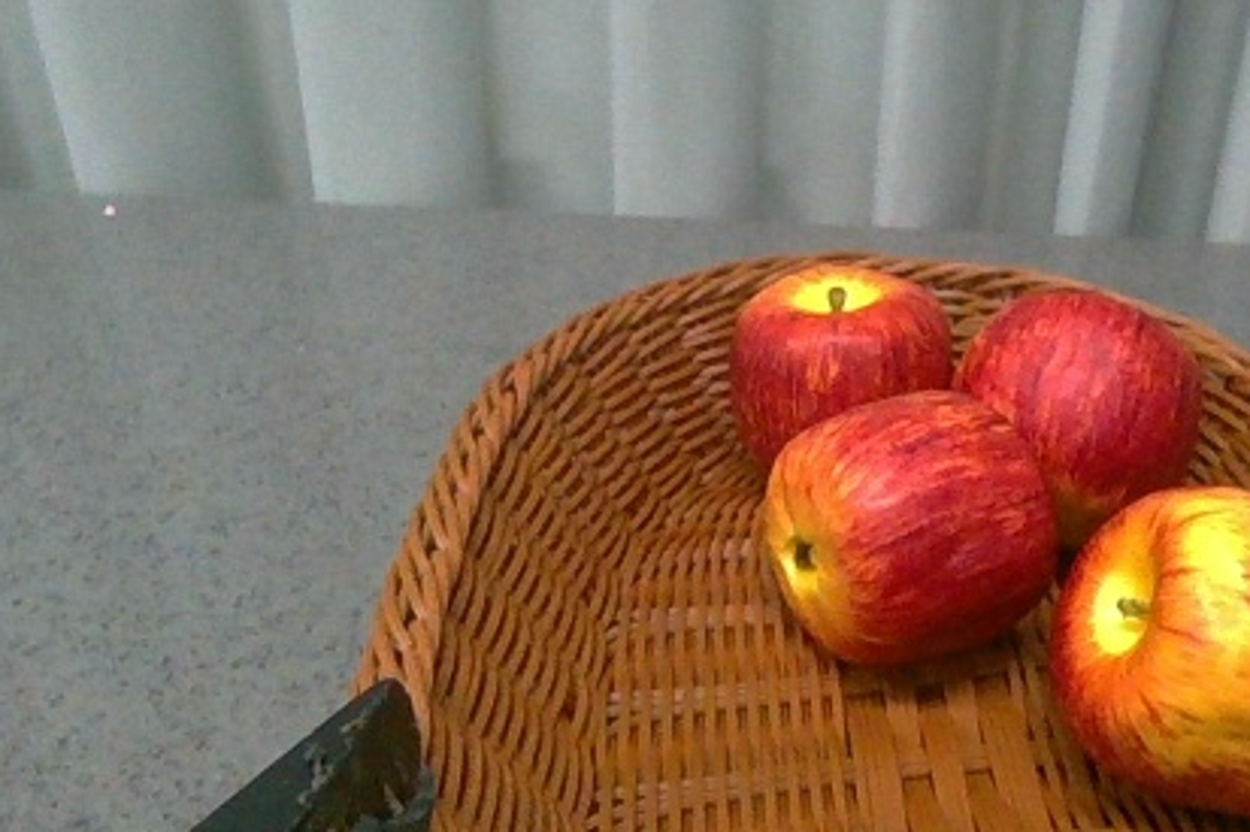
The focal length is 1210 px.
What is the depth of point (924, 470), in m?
0.280
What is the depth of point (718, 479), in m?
0.390
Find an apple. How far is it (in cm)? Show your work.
Location: (909, 521)
Edges: (774, 574), (1044, 484)
Size in the image = sqrt((1044 - 774)^2 + (574 - 484)^2) = 285 px
Physical size: about 7.1 cm
Depth = focal length * physical size / size in the image = 1210 * 7.1 / 285 = 30.1 cm
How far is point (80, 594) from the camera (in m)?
0.349
